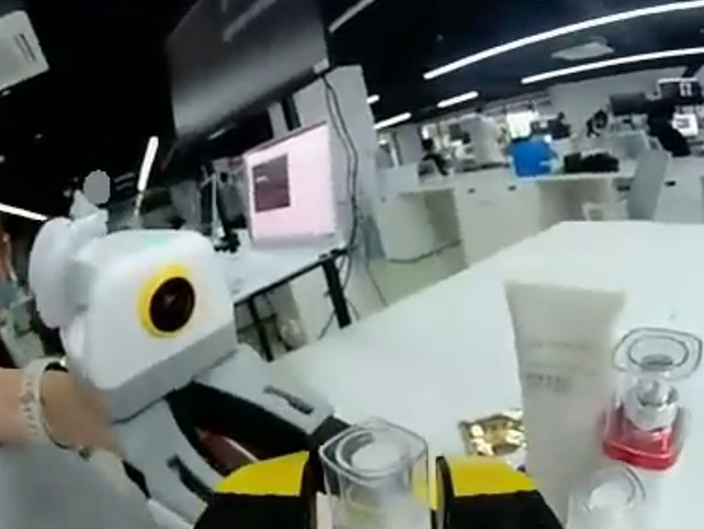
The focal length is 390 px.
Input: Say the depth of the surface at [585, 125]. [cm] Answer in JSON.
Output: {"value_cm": 440}
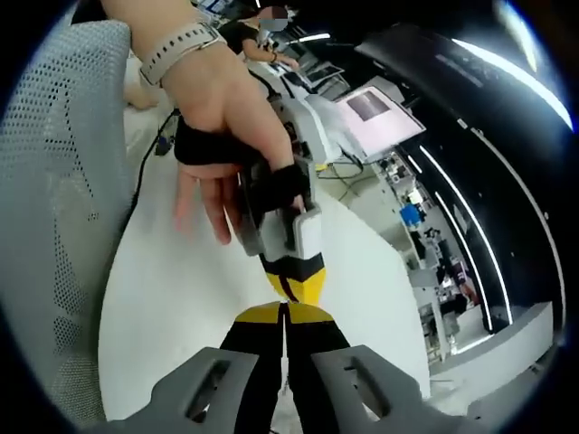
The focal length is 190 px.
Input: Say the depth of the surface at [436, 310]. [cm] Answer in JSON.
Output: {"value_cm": 167}
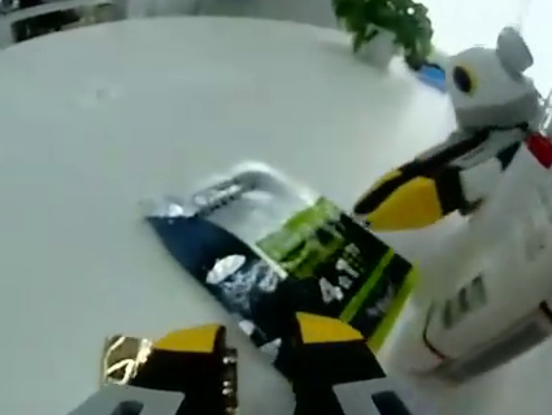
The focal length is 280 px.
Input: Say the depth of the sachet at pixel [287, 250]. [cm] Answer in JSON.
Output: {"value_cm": 17}
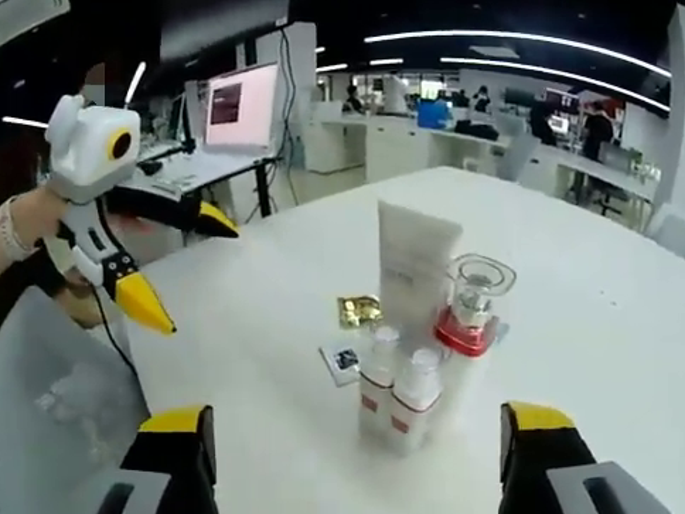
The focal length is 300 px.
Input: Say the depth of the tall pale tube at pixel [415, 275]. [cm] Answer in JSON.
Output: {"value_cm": 19}
